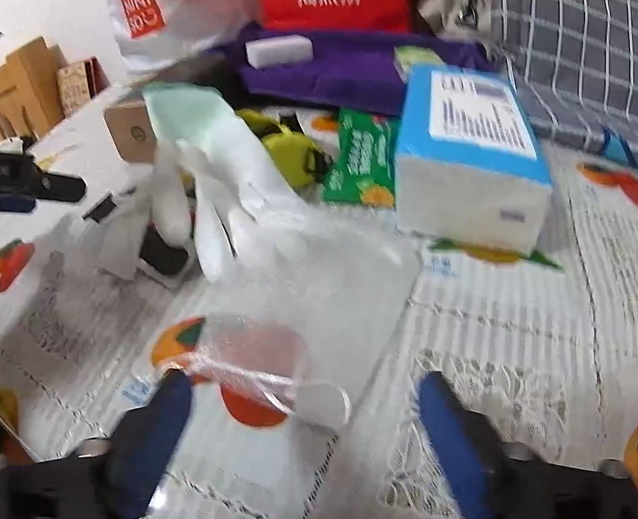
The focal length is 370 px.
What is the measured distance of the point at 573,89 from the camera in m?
0.348

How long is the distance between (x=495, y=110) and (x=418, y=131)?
6.9 cm

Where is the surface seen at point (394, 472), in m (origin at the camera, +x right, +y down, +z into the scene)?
(0.031, 0.085, 0.129)

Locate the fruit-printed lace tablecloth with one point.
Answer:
(598, 327)

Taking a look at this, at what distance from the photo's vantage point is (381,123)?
1.016ft

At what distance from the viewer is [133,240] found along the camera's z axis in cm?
22.4

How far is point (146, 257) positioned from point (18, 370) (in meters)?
0.117

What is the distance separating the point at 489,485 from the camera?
6.1 centimetres

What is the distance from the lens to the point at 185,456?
0.138 m

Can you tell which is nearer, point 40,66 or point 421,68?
point 421,68

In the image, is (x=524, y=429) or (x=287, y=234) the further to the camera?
(x=287, y=234)

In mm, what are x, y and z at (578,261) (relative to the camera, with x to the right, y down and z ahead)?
(167, -1, 195)

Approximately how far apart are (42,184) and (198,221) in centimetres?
10.5

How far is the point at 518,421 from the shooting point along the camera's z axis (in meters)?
0.136

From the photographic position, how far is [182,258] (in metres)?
0.210

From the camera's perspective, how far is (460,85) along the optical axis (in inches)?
9.45

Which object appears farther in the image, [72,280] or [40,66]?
[40,66]

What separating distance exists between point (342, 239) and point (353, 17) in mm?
417
